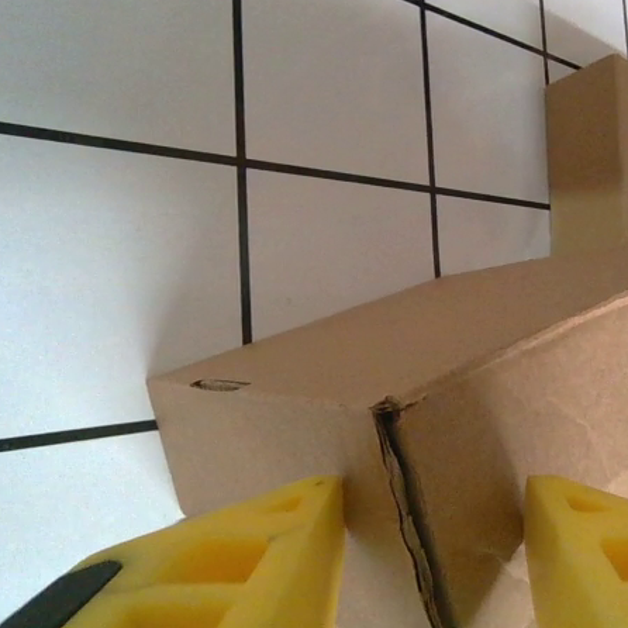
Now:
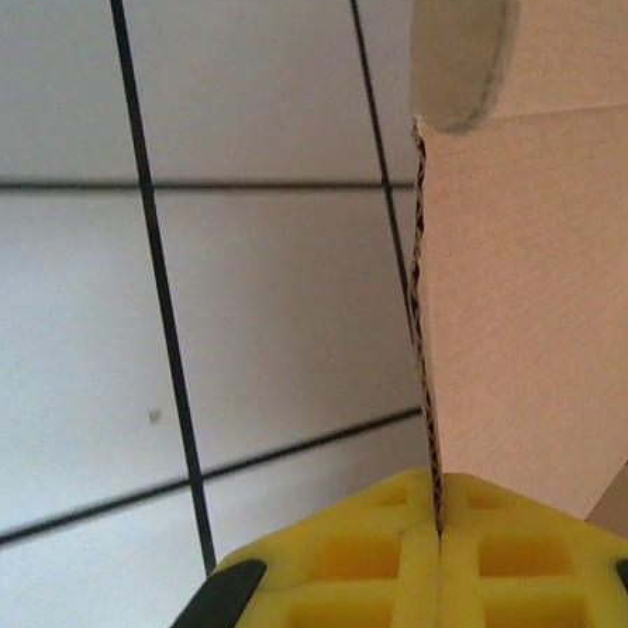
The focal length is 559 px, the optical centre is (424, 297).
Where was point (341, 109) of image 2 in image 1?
[195, 72]
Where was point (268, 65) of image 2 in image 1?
[106, 9]
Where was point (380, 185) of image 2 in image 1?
[231, 161]
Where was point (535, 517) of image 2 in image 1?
on the gripper
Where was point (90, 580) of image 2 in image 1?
out of view
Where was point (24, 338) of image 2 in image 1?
out of view
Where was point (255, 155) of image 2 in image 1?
[68, 105]
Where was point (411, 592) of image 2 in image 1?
on the gripper
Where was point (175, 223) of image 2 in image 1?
out of view
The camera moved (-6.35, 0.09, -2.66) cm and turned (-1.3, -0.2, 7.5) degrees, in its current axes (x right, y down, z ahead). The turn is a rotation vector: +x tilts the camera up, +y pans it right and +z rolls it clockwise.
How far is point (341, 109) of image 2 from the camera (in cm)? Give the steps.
In image 1: (195, 72)
Lens distortion: small
With the camera's turn undone = (195, 72) rotated by (1.3, 0.2, -7.5) degrees = (167, 90)
Disparity in x = 167 - 341 = -174 px
Pixels from centre = 167 - 424 = -257 px
Depth = (focal length * move right - pixels from centre * move ahead) / disparity = (559 * (-6.35) - (-257) * (-2.66)) / (-174) = (-3549.65 - 683.62) / (-174) = -4233.27 / (-174) = 24.3 cm
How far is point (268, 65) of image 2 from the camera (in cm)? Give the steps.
In image 1: (106, 9)
Lens distortion: small
With the camera's turn undone = (106, 9) rotated by (1.3, 0.2, -7.5) degrees = (69, 38)
Disparity in x = 69 - 268 = -199 px
Pixels from centre = 69 - 424 = -355 px
Depth = (focal length * move right - pixels from centre * move ahead) / disparity = (559 * (-6.35) - (-355) * (-2.66)) / (-199) = (-3549.65 - 944.3) / (-199) = -4493.95 / (-199) = 22.6 cm
